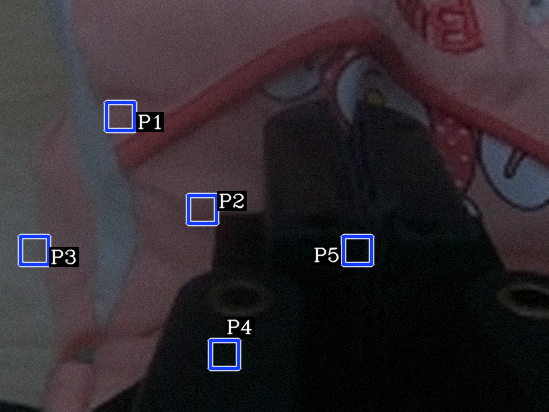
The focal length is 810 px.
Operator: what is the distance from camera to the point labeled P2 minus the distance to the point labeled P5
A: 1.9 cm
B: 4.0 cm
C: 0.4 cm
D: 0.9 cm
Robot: B
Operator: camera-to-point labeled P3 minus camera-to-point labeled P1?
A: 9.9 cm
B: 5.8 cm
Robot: A
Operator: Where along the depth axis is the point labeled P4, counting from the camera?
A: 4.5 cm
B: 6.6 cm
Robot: B
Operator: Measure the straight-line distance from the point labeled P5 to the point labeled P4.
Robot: 2.0 cm
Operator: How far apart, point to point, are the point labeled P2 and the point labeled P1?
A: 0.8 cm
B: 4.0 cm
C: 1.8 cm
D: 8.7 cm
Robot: C
